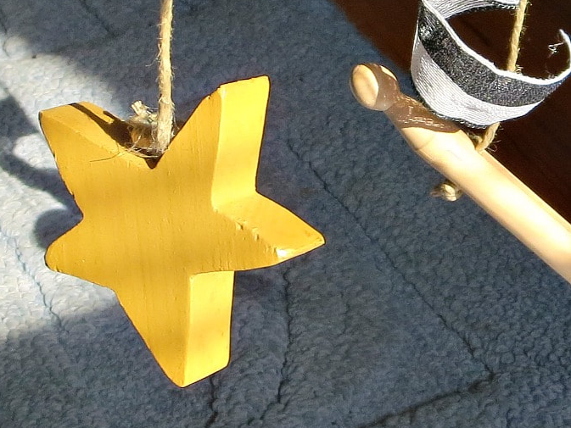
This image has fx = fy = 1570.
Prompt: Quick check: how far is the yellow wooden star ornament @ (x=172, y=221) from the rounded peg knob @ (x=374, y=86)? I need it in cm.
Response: About 6.2 centimeters apart.

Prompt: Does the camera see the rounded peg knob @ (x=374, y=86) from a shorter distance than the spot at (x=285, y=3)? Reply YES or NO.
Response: YES

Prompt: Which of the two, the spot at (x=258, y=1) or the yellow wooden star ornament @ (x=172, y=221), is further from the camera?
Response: The spot at (x=258, y=1) is the more distant one.

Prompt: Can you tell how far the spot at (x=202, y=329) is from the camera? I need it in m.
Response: I'd say 0.365 meters.

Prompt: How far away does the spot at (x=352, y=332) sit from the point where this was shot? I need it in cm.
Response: That's 43.3 centimeters.

